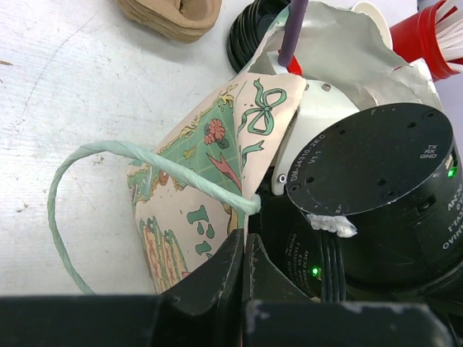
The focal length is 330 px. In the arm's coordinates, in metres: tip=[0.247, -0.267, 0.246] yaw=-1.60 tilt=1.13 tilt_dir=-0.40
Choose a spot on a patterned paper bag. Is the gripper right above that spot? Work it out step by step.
Patterned paper bag: pixel (228, 140)
Spot straight below the gripper: (119, 237)
Gap right in the picture ≈ 0.001 m
Gap up in the picture ≈ 0.051 m
Picture right, in the arm's axes = (cos(yaw), sin(yaw)) = (cos(-1.60), sin(-1.60)) = (-0.029, -1.000)
Picture up, in the arm's axes = (-sin(yaw), cos(yaw)) = (1.000, -0.029)
Move = gap right × picture right + gap up × picture up = 0.001 × (-0.029, -1.000) + 0.051 × (1.000, -0.029) = (0.051, -0.002) m
New position = tip + move = (0.247, -0.267) + (0.051, -0.002) = (0.298, -0.269) m
Length of the move = √(0.051² + (-0.002)²) = 0.051 m
Lined up (within 0.02 m)? 0.051 ≥ 0.02, so no
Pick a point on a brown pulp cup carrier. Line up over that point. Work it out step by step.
Brown pulp cup carrier: pixel (184, 21)
Spot straight below the gripper: (119, 237)
Gap right in the picture ≈ 0.029 m
Gap up in the picture ≈ 0.209 m
Picture right, in the arm's axes = (cos(yaw), sin(yaw)) = (cos(-1.60), sin(-1.60)) = (-0.029, -1.000)
Picture up, in the arm's axes = (-sin(yaw), cos(yaw)) = (1.000, -0.029)
Move = gap right × picture right + gap up × picture up = 0.029 × (-0.029, -1.000) + 0.209 × (1.000, -0.029) = (0.208, -0.035) m
New position = tip + move = (0.247, -0.267) + (0.208, -0.035) = (0.455, -0.302) m
Length of the move = √(0.208² + (-0.035)²) = 0.211 m
Already lined up (within 0.02 m)? 0.211 ≥ 0.02, so no
